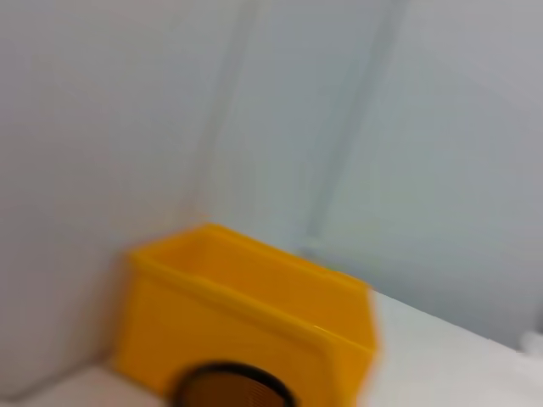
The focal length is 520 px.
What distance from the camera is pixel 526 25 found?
30.05 inches

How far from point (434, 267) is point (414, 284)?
44 millimetres

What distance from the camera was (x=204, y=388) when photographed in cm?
34.3

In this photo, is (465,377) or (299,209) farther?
(299,209)

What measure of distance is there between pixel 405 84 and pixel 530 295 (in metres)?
0.387

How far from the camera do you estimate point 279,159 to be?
2.176ft

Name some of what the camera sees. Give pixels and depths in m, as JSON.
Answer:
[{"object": "bin", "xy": [247, 321], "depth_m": 0.407}]

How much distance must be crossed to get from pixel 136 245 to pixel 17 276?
0.119 meters

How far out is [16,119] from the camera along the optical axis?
1.027ft

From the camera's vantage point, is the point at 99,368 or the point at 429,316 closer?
the point at 99,368

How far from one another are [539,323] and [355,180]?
0.366 m

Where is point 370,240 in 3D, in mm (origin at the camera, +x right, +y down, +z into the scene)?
(178, 59, 881)

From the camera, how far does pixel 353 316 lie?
51.1 centimetres

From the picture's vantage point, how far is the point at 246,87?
527 millimetres

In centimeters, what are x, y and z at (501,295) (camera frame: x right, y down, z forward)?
(37.6, 14.3, 83.2)

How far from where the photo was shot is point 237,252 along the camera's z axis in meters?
0.547

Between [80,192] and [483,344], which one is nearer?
[80,192]

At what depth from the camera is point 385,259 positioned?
2.880ft
